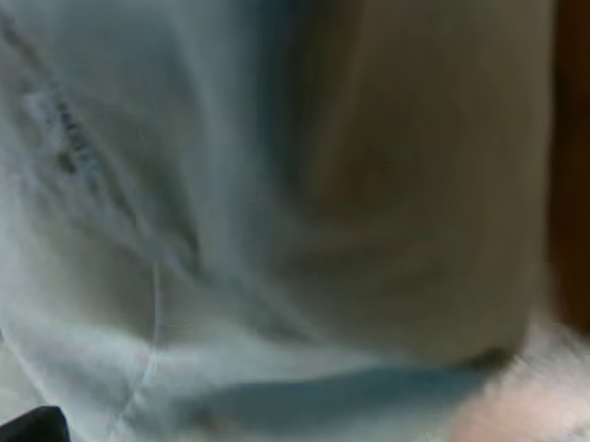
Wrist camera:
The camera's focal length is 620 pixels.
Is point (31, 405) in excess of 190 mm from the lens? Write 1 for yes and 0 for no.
0
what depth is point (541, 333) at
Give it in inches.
4.2 in
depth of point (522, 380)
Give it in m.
0.110 m
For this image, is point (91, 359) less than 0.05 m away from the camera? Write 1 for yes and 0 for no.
0
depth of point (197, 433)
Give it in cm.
11.2 cm
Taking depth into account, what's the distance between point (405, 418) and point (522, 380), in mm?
28 mm
